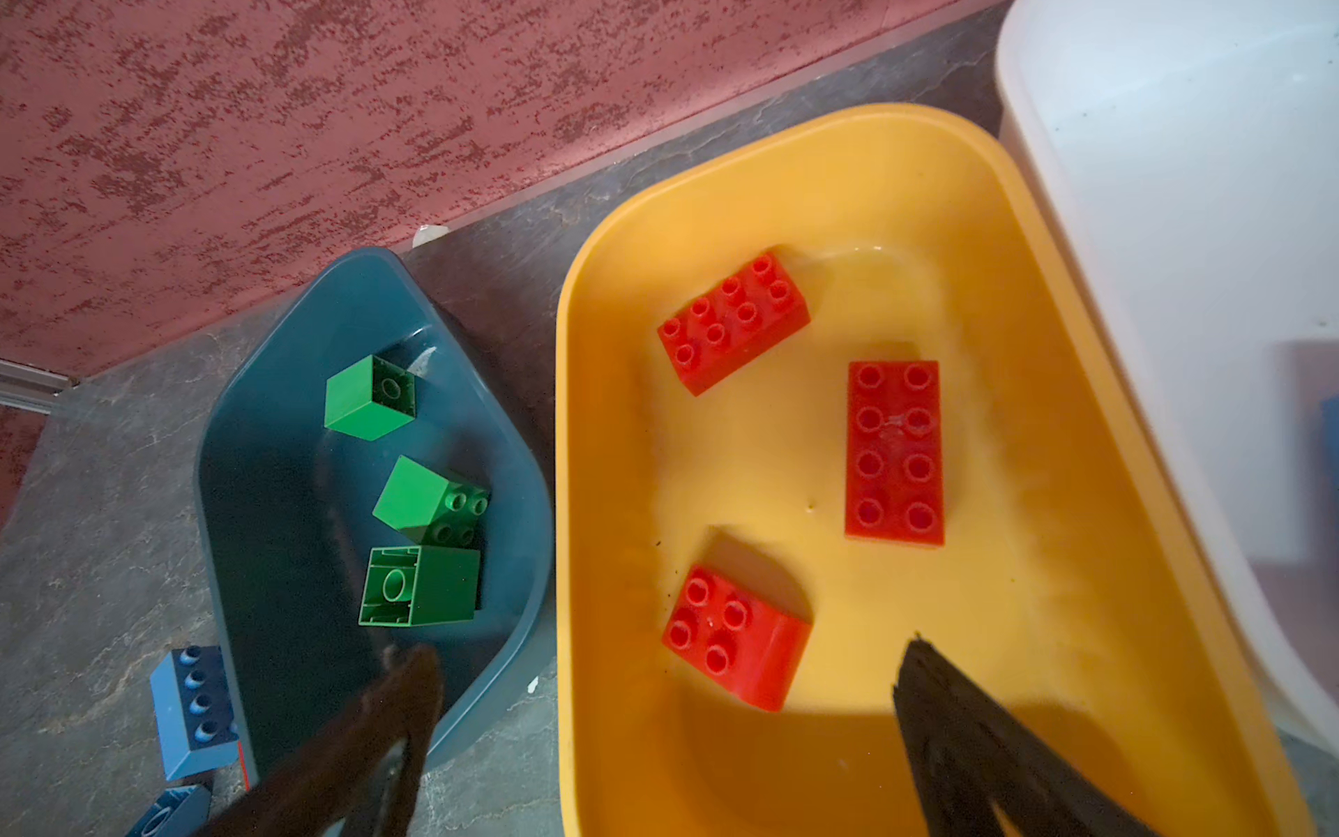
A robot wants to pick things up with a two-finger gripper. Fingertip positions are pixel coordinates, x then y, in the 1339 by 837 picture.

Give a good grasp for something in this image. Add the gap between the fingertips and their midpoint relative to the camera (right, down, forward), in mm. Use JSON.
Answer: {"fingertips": [[880, 356], [905, 570]], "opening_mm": 79, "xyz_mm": [90, 18, 183]}

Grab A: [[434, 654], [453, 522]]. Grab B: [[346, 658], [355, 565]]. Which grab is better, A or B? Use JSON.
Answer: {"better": "A", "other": "misses"}

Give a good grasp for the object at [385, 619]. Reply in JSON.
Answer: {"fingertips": [[426, 675], [455, 503]]}

